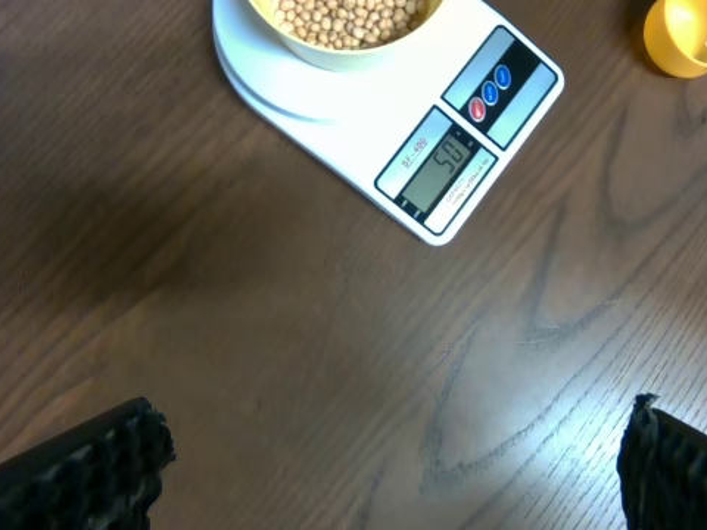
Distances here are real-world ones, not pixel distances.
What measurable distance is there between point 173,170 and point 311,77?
0.369 feet

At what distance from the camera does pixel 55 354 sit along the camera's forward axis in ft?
1.05

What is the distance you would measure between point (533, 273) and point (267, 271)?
0.18m

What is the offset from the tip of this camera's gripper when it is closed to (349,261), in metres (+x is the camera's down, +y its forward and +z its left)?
(-0.036, 0.225, 0.010)

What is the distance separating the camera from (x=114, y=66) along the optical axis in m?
0.34

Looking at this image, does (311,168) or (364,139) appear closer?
(364,139)

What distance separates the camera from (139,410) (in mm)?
93

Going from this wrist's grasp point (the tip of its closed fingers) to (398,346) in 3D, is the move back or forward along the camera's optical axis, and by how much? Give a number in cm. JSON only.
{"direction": "forward", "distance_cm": 21.9}

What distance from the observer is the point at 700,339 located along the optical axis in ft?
1.01

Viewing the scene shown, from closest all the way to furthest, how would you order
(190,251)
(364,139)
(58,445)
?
(58,445) → (364,139) → (190,251)

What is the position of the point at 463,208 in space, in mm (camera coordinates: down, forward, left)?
(-37, 306, -72)

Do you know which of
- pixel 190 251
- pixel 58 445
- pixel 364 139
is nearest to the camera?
pixel 58 445

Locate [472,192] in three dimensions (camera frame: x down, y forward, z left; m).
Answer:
(-0.048, 0.307, -0.078)

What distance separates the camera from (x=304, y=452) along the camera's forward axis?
309 mm

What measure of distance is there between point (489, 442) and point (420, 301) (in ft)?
0.34

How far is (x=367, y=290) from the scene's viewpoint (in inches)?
12.52

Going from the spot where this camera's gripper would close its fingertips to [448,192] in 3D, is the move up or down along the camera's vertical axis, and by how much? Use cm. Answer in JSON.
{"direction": "up", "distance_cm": 8.1}

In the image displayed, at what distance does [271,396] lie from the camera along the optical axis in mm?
313

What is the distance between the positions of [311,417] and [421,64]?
0.782 feet

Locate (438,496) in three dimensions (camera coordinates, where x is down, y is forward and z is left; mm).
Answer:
(150, 304, -55)

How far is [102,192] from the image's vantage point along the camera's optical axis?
0.33 m

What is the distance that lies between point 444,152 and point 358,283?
0.10m

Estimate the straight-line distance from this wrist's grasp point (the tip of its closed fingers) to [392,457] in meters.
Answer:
0.23

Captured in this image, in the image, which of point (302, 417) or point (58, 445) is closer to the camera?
point (58, 445)

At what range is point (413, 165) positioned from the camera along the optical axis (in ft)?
1.00

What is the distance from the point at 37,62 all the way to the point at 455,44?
0.915ft
